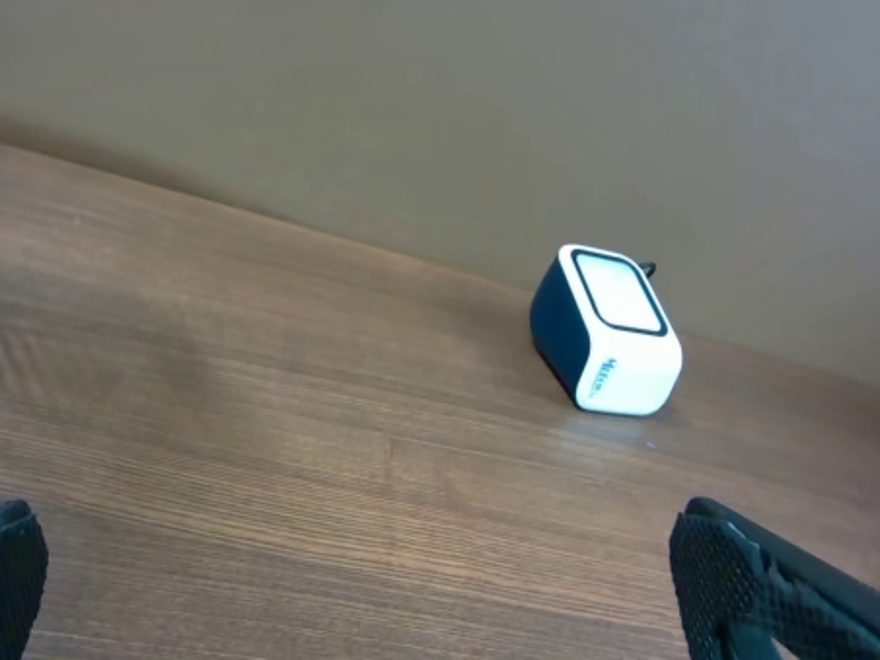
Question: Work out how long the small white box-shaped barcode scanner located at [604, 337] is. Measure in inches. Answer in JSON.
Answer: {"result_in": 5.6}

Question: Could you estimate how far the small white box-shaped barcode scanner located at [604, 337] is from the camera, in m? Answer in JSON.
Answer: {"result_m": 0.464}

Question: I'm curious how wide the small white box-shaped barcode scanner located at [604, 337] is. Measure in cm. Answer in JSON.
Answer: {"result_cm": 9.8}

